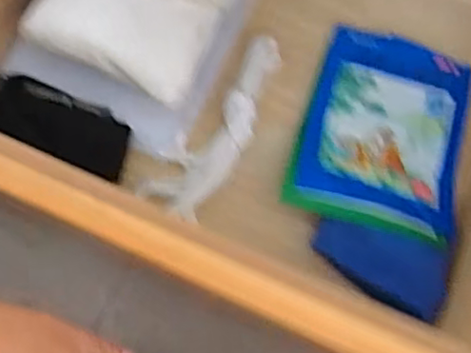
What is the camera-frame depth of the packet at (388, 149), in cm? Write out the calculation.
Opposite edges: (402, 38), (359, 222)
Real size across the line of sight ≈ 14.0 cm
Apparent size = √((402 − 359)² + (222 − 38)²) = 189 px
Focal length ≈ 630 px
Depth = focal length × real size ÷ apparent size = 630 × 14.0 ÷ 189 = 46.7 cm
